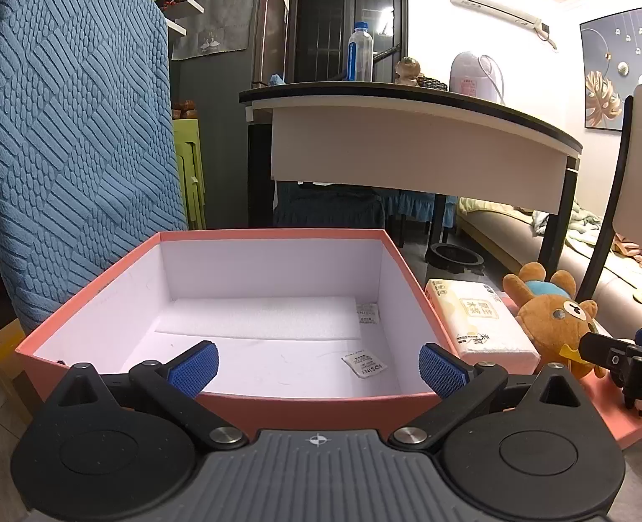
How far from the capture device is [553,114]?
6.160ft

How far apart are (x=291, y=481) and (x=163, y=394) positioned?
48mm

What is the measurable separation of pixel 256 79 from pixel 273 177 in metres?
1.31

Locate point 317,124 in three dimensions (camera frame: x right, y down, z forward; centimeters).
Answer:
(-0.6, -25.8, 55.6)

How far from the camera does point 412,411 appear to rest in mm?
148

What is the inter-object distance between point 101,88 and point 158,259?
0.847 ft

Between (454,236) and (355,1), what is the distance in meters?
2.01

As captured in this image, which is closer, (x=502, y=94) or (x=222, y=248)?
(x=222, y=248)

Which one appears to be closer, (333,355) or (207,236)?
(333,355)

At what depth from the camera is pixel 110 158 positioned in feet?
1.01

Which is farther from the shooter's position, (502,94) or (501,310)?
(502,94)

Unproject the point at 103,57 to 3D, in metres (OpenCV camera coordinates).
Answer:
(-0.261, -0.251, 0.250)

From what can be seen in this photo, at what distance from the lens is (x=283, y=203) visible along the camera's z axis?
122.6 centimetres

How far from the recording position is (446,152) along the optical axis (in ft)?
1.80

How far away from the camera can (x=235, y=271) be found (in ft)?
1.45

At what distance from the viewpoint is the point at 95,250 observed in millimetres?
289

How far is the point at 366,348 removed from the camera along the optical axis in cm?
36.1
